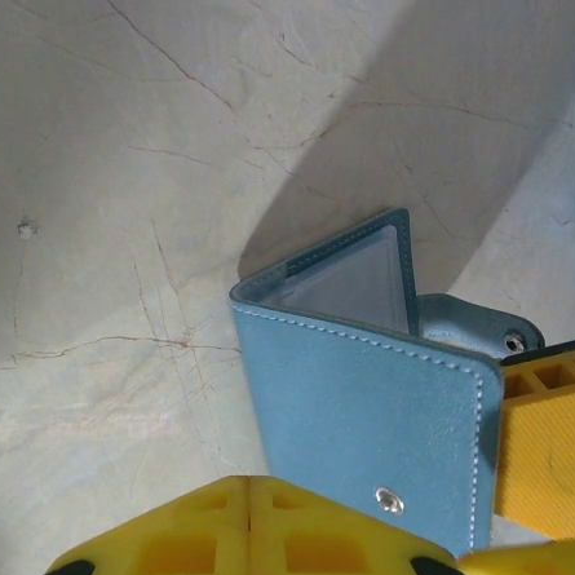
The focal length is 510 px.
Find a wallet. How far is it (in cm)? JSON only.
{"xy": [374, 377], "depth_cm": 11.9}
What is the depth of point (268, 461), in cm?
17.4
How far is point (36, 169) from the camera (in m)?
0.112
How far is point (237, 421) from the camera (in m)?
0.170
